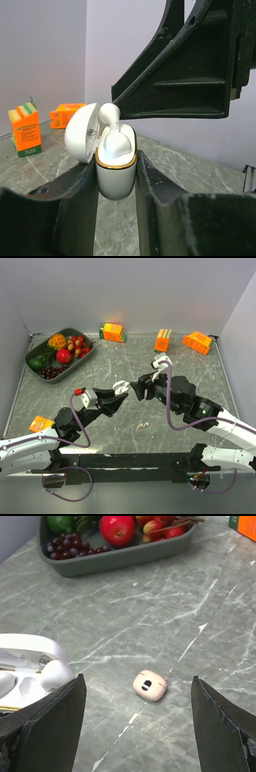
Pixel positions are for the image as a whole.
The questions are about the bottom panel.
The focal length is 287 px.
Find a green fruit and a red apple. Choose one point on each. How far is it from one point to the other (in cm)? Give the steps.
Green fruit: pixel (60, 519), depth ≈ 66.1 cm
Red apple: pixel (118, 526), depth ≈ 61.2 cm
Offset across the image ≈ 14.6 cm
Depth offset = 66.1 - 61.2 = 4.9 cm
Distance = √(offset across the image² + depth offset²) = √(14.6² + 4.9²) = 15.4 cm
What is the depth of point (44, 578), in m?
0.65
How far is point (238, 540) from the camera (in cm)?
64.1
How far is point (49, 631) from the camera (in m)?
0.58
